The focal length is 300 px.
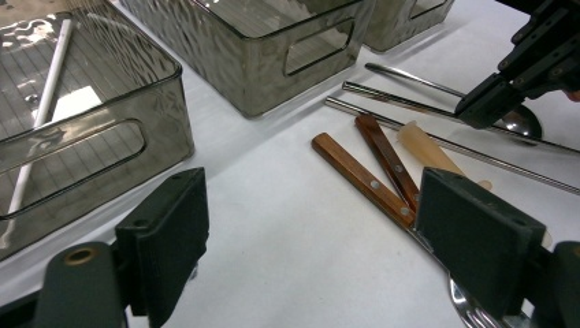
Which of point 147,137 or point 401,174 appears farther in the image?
point 401,174

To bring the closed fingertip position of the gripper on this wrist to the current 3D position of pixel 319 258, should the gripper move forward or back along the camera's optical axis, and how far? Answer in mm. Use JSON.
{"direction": "forward", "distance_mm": 78}

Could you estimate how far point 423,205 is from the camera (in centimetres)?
9.4

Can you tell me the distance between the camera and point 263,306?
17.1 cm

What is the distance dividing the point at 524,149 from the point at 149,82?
33.2 centimetres

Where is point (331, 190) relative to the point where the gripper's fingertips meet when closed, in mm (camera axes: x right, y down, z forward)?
(22, 12, 110)

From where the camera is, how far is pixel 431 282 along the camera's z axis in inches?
7.44

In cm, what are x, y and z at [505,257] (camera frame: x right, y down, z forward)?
(4.9, 2.1, 6.7)

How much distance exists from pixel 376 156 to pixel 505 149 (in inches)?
4.95

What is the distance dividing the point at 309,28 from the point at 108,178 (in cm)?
17.5

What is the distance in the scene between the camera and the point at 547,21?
20.5cm

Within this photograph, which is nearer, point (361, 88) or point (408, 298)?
point (408, 298)

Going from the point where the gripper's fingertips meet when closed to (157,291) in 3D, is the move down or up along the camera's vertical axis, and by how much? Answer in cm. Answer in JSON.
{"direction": "down", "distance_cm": 2.1}

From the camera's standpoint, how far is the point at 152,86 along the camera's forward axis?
0.162m

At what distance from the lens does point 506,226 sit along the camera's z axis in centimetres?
6.6

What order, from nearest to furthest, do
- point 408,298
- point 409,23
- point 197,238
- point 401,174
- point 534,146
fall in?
point 197,238 → point 408,298 → point 401,174 → point 534,146 → point 409,23

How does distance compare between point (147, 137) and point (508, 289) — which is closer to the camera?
point (508, 289)

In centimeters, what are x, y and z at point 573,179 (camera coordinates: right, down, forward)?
(24.4, 1.3, 25.4)

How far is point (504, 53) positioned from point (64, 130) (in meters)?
0.457

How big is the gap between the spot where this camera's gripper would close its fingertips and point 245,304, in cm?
10.0

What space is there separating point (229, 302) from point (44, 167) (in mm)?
163

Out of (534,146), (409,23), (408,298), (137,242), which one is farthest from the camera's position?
(409,23)

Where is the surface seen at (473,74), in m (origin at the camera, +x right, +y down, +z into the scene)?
(0.210, -0.103, 0.336)

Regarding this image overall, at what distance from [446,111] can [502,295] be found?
25.2 centimetres

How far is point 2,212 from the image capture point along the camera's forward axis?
18.4cm

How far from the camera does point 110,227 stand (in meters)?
0.189

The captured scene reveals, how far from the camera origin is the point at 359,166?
0.227m
